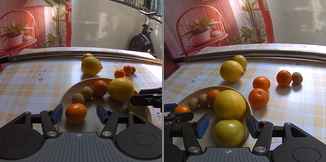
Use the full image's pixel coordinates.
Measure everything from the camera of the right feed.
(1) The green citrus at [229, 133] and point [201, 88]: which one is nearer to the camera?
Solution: The green citrus at [229, 133] is closer.
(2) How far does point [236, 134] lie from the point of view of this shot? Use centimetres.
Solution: Close to 12.4cm.
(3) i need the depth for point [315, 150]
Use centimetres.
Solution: About 4.9cm.
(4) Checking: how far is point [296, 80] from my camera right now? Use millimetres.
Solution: The depth is 234mm.
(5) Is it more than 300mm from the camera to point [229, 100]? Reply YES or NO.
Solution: NO
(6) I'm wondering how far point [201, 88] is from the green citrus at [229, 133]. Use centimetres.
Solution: Straight line: 22.6cm.
